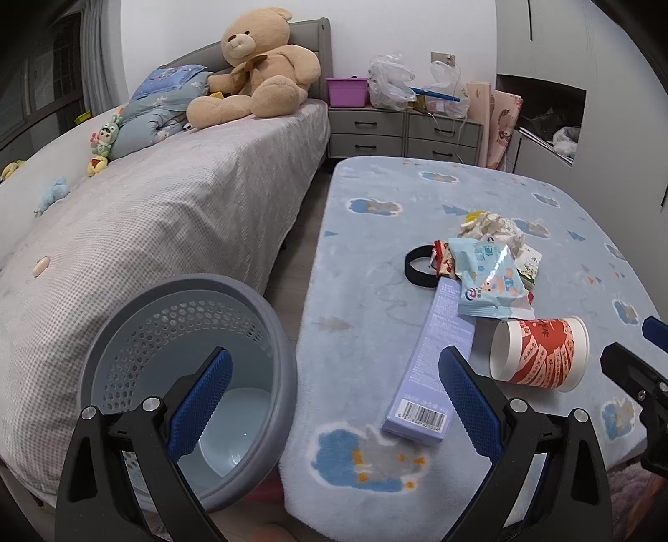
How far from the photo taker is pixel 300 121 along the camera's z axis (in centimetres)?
89.8

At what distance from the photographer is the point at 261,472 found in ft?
0.460

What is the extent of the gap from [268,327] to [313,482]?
13.6 centimetres

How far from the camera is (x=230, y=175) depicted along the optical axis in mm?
511

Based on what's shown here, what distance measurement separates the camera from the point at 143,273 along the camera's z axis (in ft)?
1.008

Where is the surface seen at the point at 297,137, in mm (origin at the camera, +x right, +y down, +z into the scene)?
(-148, -564, 864)

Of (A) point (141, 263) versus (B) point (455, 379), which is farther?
(A) point (141, 263)

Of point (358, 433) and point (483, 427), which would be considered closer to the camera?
point (483, 427)

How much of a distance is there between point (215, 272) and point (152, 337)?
237 mm

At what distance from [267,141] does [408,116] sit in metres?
0.977

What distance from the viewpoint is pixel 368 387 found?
0.197 metres

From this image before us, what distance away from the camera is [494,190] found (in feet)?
1.497

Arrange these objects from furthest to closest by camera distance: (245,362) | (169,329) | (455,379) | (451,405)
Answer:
(245,362)
(169,329)
(451,405)
(455,379)

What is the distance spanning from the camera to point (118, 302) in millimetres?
256

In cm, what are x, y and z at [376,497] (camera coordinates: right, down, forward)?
(2.9, 15.0, 13.3)

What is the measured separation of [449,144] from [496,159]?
1.077 feet

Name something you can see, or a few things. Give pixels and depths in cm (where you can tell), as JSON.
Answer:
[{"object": "grey perforated trash bin", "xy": [163, 358], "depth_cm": 30.2}, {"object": "purple box", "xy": [434, 363]}, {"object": "big teddy bear", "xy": [255, 71], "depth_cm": 98.5}, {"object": "bed", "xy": [146, 217], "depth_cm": 32.5}, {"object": "blue snack bag", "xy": [489, 279], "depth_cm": 19.5}, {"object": "black band", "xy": [420, 267]}]

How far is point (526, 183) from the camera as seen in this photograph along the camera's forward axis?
505 mm
